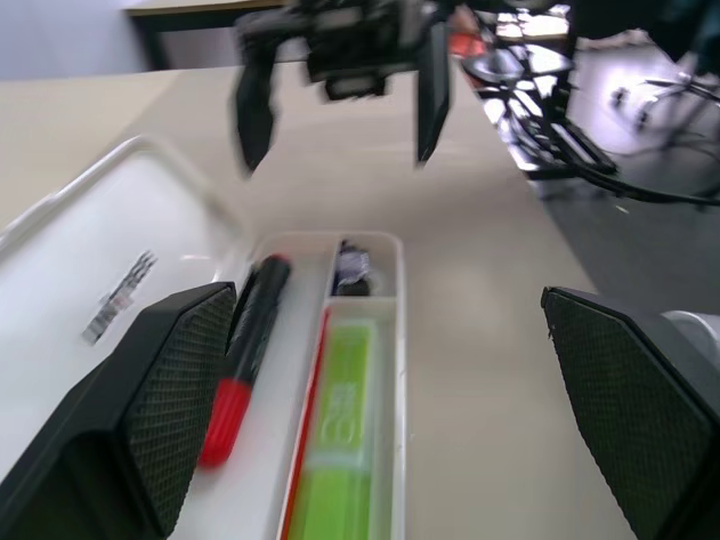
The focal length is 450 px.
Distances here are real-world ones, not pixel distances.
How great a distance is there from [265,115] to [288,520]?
19.1 centimetres

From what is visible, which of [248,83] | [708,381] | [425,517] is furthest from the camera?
[248,83]

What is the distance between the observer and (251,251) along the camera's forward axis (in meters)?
0.278

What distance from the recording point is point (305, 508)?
0.157 metres

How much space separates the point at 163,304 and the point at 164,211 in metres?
0.174

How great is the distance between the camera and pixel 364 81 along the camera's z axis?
0.747 feet

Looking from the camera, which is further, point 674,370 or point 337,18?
point 337,18

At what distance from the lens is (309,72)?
225 mm

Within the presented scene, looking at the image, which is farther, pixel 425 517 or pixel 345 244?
pixel 345 244

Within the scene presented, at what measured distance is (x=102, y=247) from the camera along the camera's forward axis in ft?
0.636

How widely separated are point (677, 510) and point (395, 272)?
20.0cm

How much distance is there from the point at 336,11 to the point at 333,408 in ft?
0.585

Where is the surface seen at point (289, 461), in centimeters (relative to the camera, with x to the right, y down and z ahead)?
(-2.8, 7.5, 17.4)

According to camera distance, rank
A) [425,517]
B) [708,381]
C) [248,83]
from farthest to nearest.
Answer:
[248,83] → [425,517] → [708,381]

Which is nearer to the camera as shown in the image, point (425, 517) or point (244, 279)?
point (425, 517)

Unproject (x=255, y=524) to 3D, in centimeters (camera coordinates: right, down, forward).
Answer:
(-3.7, 8.9, 15.5)

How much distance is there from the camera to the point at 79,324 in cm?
16.9

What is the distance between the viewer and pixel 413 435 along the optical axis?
0.180 meters

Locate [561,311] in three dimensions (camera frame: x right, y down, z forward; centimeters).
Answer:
(4.3, 0.9, 9.5)

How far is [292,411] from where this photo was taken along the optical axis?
0.192 m

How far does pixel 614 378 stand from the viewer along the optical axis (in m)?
0.075

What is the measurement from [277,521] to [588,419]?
0.119 metres
